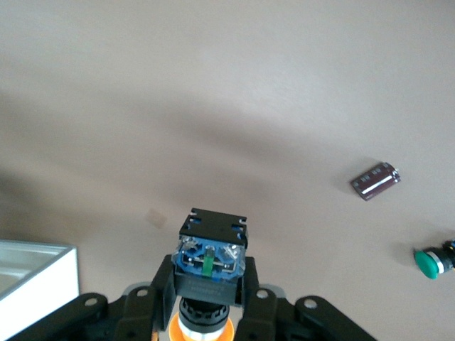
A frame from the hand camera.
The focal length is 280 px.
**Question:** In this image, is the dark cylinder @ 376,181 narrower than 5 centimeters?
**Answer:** yep

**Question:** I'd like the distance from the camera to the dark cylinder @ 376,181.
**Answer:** 34.9 centimeters

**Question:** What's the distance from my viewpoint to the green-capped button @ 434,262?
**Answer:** 36.5 centimeters

